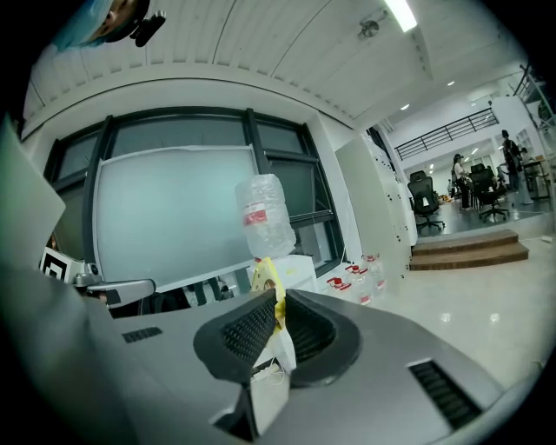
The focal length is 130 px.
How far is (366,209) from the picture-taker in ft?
4.66

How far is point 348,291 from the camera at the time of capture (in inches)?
35.50

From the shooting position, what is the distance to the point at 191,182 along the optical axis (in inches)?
40.95

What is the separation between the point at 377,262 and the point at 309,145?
1941 millimetres

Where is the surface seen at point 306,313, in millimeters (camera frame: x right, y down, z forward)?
(19, 63, 80)

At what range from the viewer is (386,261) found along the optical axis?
1268 millimetres

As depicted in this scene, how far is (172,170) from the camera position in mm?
957

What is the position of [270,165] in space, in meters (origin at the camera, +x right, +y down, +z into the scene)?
(-0.101, -0.686, 1.491)

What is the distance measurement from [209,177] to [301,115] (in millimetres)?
1746

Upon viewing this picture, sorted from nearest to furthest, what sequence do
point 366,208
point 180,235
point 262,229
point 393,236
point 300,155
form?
1. point 262,229
2. point 180,235
3. point 393,236
4. point 366,208
5. point 300,155

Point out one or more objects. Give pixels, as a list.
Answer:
- packet [265,280]

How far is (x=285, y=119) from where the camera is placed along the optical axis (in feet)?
5.76

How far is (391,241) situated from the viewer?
120.6cm

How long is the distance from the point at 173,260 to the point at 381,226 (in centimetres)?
210.3

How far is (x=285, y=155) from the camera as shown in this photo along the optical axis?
1.53 metres

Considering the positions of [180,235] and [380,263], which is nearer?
[180,235]

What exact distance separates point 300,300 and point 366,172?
5.691ft

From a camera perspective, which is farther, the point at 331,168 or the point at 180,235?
the point at 331,168
